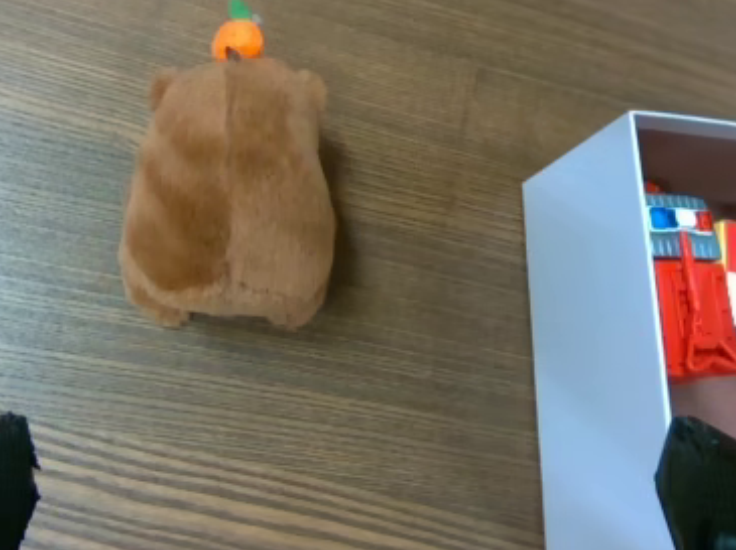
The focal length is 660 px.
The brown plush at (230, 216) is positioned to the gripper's left.
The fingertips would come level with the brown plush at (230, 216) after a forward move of 12.3 cm.
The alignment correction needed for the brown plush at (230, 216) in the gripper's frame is 3.9 cm to the left and 2.2 cm down.
